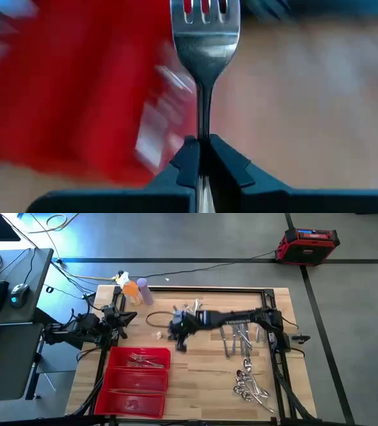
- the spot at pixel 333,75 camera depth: 30.8cm
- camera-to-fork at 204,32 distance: 9.5cm
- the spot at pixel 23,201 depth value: 26.4cm
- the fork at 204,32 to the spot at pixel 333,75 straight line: 29.5cm
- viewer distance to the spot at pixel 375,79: 29.8cm
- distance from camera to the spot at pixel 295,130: 27.4cm
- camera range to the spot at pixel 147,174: 25.6cm
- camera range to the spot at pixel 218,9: 9.6cm
